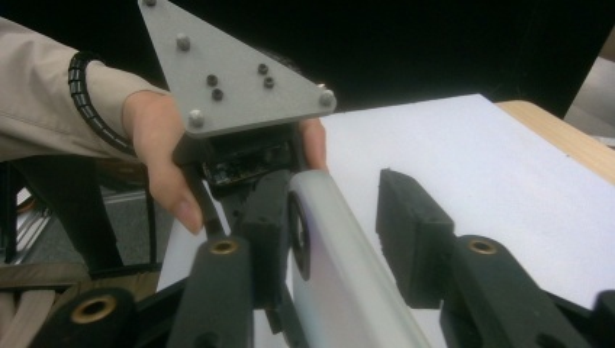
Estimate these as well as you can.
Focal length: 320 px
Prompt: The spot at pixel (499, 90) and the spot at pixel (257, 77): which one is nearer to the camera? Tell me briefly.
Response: Looks like the spot at pixel (257, 77).

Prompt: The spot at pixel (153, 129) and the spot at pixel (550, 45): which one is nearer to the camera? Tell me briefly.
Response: Looks like the spot at pixel (153, 129).

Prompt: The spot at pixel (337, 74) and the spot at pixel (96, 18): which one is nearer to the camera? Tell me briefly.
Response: Looks like the spot at pixel (96, 18).

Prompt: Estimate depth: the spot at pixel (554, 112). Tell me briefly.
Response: Roughly 124.8 cm from the viewpoint.

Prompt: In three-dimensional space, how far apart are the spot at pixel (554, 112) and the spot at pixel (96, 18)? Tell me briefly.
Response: Roughly 158.5 cm.

